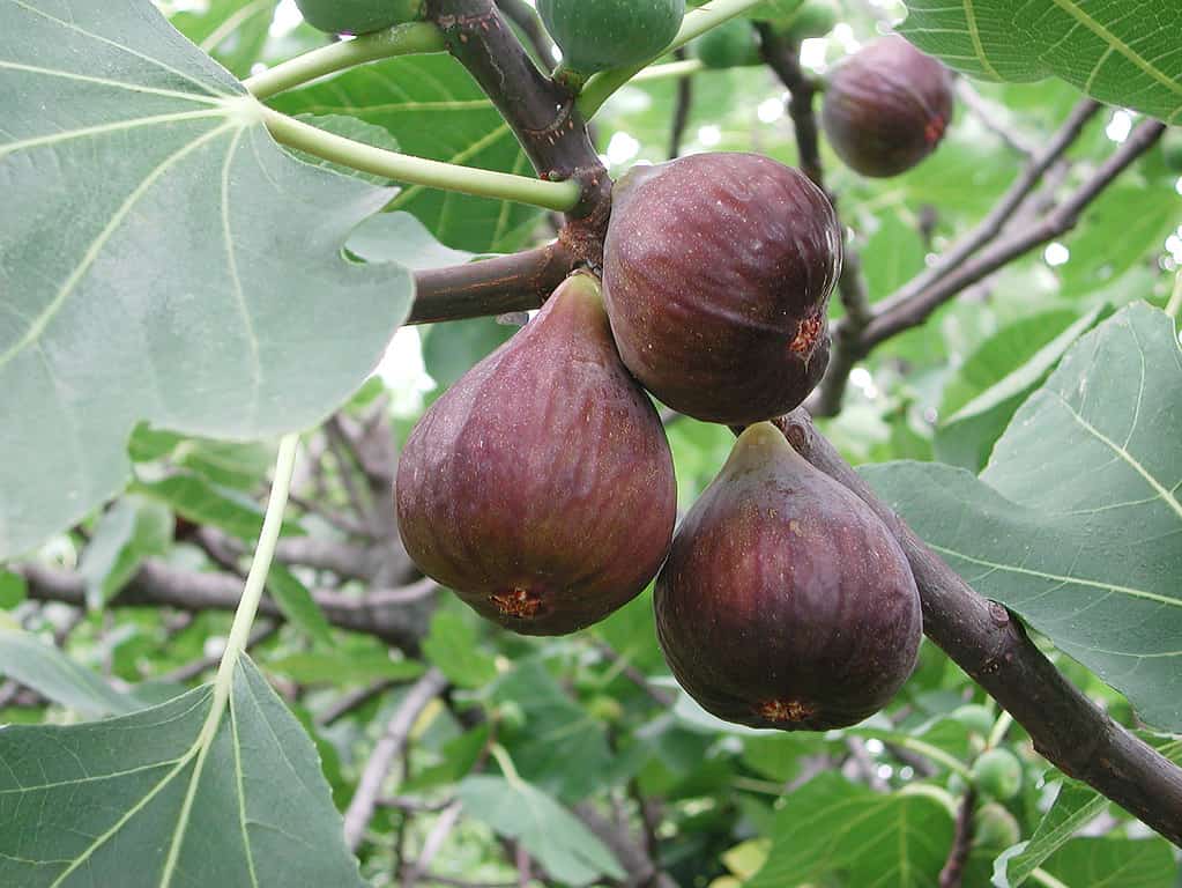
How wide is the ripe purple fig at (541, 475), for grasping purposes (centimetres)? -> Approx. 4.7 centimetres
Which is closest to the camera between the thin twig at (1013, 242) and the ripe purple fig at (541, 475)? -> The ripe purple fig
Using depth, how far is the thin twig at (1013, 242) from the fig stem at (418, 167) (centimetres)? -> Approx. 31.7 centimetres
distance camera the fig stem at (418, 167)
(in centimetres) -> Approx. 32.5 centimetres
